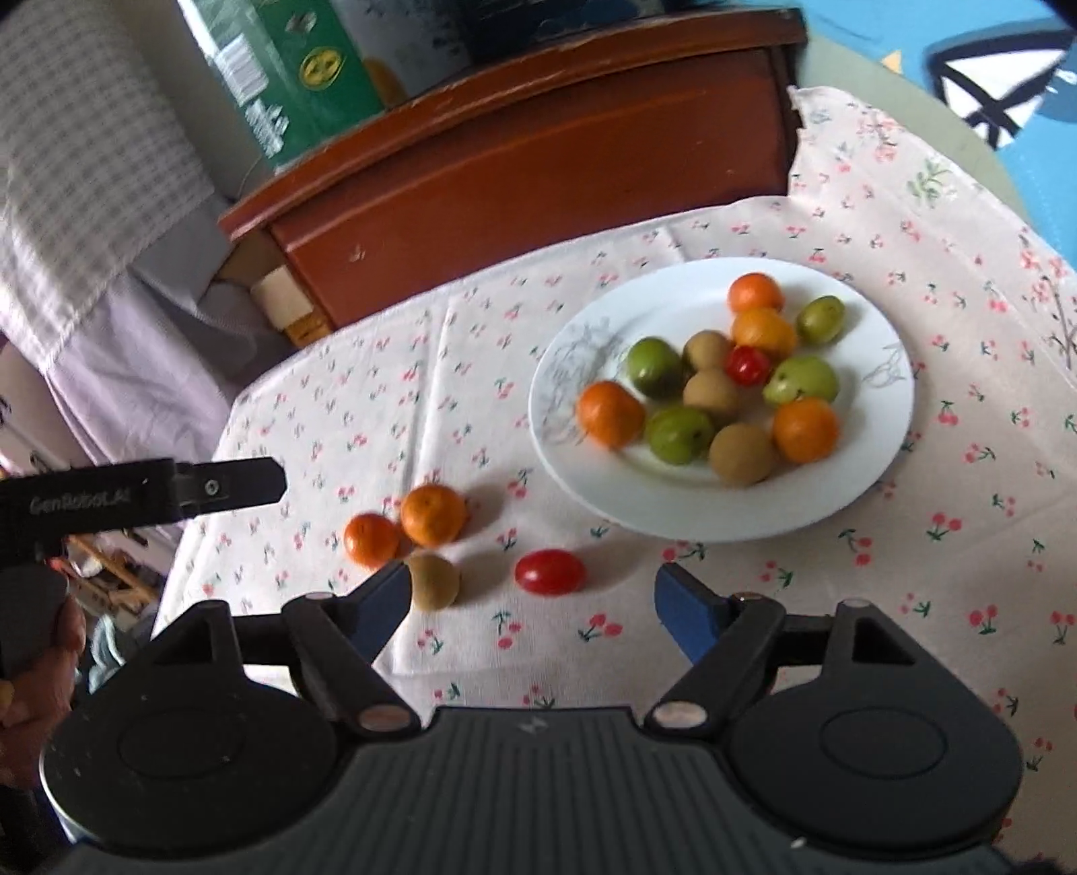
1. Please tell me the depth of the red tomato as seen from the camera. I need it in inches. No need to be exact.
8
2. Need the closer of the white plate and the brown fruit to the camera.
white plate
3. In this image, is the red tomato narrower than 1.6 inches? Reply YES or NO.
YES
